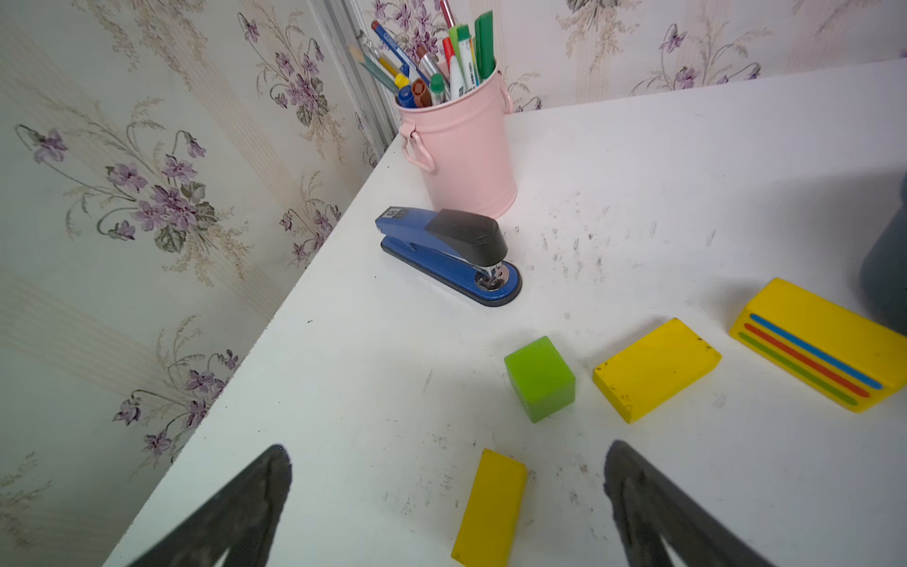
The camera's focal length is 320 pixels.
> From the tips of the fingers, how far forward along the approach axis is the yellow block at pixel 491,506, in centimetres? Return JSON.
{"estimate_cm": 3.3}
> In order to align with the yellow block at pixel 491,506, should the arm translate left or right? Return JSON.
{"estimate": "right"}
